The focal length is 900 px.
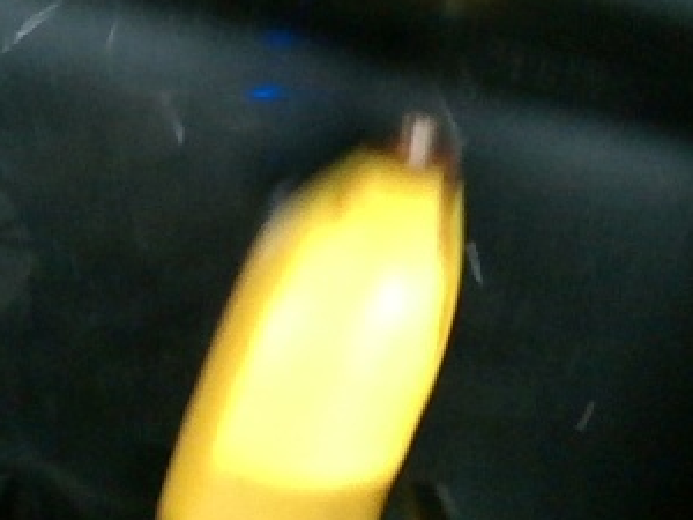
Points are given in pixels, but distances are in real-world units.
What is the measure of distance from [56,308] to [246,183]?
0.046 metres

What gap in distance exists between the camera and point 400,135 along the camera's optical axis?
0.555 feet

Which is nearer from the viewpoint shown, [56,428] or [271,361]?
[271,361]

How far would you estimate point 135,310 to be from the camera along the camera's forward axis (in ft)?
0.574

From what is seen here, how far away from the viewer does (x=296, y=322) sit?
12.7 cm

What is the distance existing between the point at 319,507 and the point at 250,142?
0.069 metres

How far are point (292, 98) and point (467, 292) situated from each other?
0.166 ft

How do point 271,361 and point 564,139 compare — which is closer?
point 271,361

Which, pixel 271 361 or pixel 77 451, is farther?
pixel 77 451

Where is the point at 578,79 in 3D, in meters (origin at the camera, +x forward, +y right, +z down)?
(0.168, 0.043, -0.033)

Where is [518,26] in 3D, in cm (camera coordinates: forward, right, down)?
(16.6, 3.1, -4.3)

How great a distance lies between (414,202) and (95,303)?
77 mm

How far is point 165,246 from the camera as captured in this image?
6.77 inches

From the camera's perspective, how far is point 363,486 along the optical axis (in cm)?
13.6

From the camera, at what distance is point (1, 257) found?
6.74 inches

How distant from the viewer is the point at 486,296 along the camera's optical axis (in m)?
0.177

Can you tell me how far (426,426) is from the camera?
18.3 centimetres

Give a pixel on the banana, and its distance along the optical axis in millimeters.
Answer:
(313,458), 131 millimeters
